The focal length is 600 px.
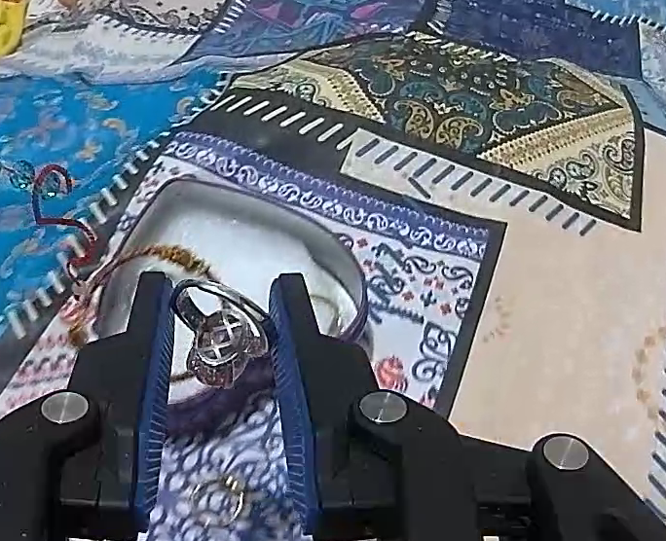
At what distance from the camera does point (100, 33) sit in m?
0.503

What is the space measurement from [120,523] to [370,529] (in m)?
0.032

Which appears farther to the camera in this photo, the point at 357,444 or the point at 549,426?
the point at 549,426

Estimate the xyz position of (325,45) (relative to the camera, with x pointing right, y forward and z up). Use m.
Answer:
(-0.002, 0.408, 0.159)

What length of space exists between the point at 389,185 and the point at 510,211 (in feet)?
0.201

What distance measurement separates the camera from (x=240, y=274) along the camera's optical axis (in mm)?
235

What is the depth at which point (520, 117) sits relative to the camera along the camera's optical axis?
1.024 ft

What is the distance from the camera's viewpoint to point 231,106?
302 millimetres

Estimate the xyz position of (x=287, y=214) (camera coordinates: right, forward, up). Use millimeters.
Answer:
(-18, 241, 22)

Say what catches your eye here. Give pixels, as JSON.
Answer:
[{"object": "silver ring", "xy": [222, 340]}]

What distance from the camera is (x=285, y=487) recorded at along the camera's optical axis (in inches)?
8.21

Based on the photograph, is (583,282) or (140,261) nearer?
(140,261)

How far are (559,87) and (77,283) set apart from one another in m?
0.293

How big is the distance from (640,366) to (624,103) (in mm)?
178

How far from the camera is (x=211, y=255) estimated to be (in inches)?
9.42

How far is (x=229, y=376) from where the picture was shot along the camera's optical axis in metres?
0.200

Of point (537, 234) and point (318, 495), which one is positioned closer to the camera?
point (318, 495)

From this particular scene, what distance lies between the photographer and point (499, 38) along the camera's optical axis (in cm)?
50.4
